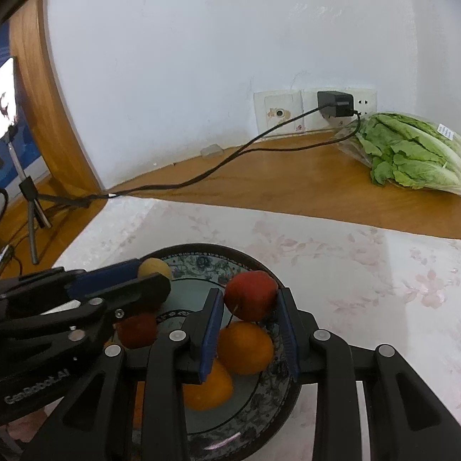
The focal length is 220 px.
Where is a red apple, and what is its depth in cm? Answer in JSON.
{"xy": [249, 296], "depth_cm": 11.4}
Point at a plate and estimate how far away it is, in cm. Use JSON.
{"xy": [237, 426], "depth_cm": 9.1}
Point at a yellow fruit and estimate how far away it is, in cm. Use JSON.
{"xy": [245, 351], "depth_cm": 10.4}
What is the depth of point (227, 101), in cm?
31.9
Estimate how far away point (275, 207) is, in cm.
24.0
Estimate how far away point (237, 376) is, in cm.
11.6
